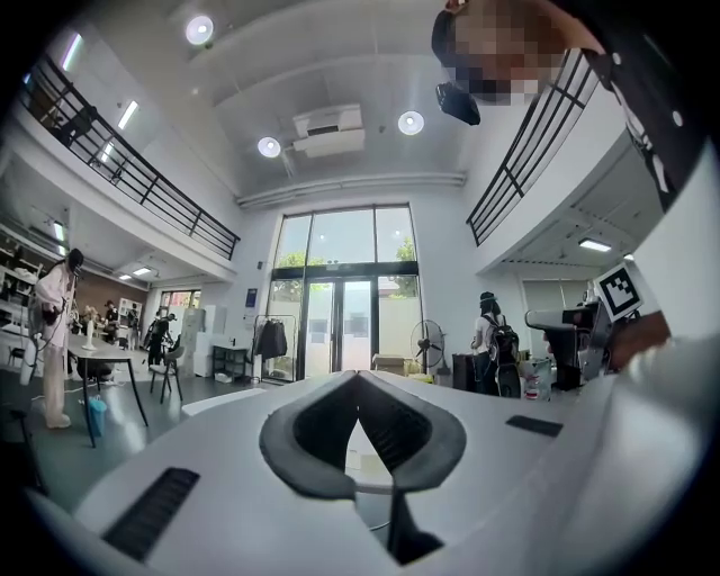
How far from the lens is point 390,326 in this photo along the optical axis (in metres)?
3.166

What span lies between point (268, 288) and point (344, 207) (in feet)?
8.701

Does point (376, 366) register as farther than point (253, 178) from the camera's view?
No

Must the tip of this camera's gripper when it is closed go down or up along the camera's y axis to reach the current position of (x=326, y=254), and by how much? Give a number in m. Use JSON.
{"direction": "up", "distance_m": 0.852}

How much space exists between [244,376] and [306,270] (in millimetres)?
2613

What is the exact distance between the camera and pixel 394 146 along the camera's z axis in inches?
128.51

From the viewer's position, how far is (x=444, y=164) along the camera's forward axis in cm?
343.6

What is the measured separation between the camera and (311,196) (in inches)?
151.99

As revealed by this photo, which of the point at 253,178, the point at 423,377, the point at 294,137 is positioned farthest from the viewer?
the point at 253,178

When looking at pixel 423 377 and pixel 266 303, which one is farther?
pixel 266 303

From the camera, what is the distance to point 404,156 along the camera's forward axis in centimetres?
348.5

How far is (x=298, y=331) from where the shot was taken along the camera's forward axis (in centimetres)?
332.1

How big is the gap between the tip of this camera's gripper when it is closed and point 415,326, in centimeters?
314.9

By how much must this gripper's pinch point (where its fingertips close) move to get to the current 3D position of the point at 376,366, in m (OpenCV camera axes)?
(0.294, 1.179, 2.534)

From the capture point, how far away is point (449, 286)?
2960mm

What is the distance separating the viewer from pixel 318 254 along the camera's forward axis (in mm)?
3739

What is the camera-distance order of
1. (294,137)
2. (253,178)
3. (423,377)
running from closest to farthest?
1. (423,377)
2. (294,137)
3. (253,178)

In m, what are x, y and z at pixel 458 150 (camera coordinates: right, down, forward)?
(2.310, -3.234, 2.925)

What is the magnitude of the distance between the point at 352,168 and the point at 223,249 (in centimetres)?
376.2

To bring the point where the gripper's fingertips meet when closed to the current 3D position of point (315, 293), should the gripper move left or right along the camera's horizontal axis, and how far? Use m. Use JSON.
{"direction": "left", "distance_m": 0.895}

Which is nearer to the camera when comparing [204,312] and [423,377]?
[423,377]

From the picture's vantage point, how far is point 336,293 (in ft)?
11.390

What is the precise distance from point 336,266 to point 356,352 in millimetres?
1791

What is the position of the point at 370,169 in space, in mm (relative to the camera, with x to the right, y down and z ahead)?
(317, -2974, 3662)

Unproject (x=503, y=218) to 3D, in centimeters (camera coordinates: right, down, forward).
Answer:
(240.0, -118.8, 219.1)

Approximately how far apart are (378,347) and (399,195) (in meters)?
3.375

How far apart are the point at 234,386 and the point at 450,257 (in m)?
4.837
